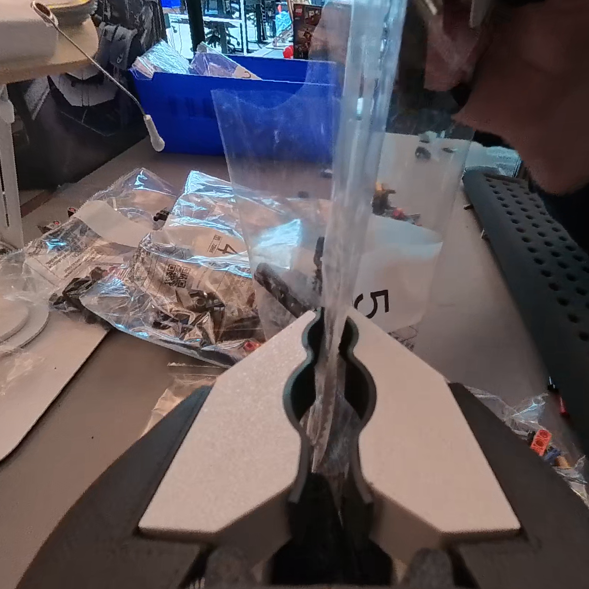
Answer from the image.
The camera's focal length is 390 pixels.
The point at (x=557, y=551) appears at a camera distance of 51mm.
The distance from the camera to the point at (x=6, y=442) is 222mm.
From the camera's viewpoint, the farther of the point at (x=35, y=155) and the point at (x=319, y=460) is the point at (x=35, y=155).
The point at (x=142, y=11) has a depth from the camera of 681mm.
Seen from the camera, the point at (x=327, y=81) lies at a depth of 155mm.
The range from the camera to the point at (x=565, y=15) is 195mm.
